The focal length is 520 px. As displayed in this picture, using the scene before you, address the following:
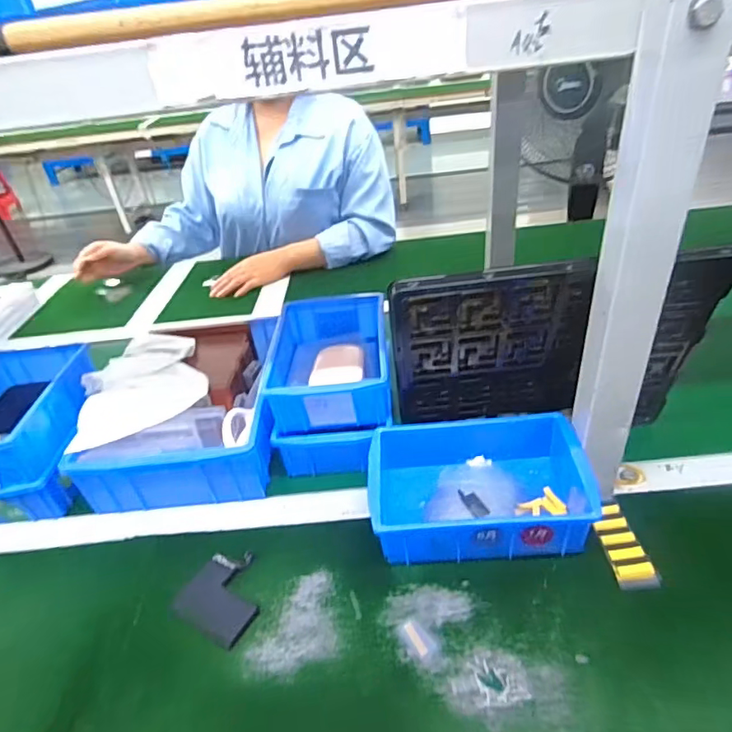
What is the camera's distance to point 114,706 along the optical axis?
0.399 metres

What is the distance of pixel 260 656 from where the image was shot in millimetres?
417

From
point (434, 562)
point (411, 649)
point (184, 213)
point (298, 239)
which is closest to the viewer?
point (411, 649)

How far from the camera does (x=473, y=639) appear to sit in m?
0.404

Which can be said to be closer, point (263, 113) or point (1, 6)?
point (1, 6)

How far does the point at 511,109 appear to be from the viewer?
2.364ft

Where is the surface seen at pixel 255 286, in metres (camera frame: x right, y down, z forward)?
(-0.216, -0.153, 1.042)

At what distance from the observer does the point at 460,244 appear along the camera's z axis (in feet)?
3.692

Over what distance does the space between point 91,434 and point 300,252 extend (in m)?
0.611

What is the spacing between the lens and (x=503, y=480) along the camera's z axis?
525 mm

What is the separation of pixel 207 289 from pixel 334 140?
393 millimetres

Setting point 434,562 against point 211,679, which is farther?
point 434,562

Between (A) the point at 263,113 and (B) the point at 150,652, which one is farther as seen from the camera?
(A) the point at 263,113

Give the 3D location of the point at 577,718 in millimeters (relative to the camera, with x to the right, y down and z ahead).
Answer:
(152, 253, 349)

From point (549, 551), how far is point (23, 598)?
0.499 metres

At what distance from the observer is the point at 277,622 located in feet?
1.446

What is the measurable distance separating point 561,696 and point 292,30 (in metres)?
0.490

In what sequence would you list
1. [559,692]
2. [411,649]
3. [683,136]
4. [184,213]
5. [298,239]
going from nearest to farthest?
[683,136] < [559,692] < [411,649] < [298,239] < [184,213]

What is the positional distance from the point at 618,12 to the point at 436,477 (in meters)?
0.406

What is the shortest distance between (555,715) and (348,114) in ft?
3.432

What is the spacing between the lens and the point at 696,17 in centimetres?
29.7

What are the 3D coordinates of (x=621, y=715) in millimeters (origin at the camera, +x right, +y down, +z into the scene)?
(183, 250, 347)

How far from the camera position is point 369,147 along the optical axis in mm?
1083
